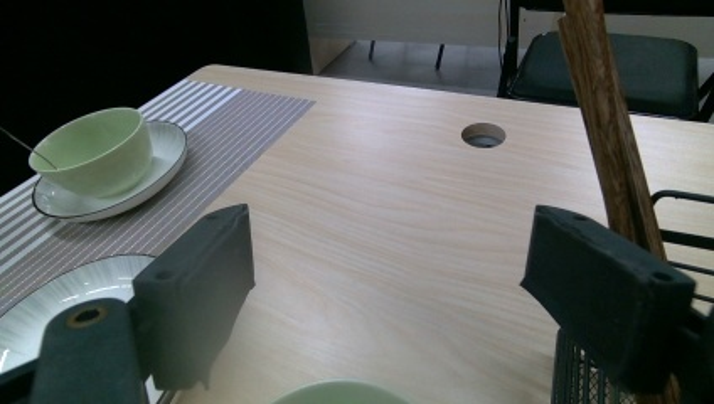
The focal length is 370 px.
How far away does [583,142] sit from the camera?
392 mm

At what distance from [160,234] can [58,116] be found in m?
1.16

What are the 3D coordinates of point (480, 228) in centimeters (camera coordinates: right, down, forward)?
(11.3, 2.5, 33.2)

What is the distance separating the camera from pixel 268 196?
406mm

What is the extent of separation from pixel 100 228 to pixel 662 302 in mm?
487

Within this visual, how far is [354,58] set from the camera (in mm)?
2161

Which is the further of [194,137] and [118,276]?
[194,137]

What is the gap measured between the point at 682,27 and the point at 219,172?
57.93 inches

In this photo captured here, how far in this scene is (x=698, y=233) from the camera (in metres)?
0.30

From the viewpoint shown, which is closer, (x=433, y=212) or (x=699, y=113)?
(x=433, y=212)

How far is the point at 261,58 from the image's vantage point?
163.7 centimetres

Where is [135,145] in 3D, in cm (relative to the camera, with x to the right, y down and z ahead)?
(-24.6, -6.1, 40.7)

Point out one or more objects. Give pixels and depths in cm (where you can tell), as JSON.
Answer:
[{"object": "empty white plate", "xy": [53, 303], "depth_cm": 30.6}, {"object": "pale green bowl", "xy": [95, 150]}]

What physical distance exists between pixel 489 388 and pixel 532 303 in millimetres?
74

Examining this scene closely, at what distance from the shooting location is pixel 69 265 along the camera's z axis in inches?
14.74

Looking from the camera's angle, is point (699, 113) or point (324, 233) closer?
point (324, 233)

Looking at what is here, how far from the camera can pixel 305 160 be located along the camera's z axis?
1.446 ft

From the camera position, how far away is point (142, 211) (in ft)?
1.37
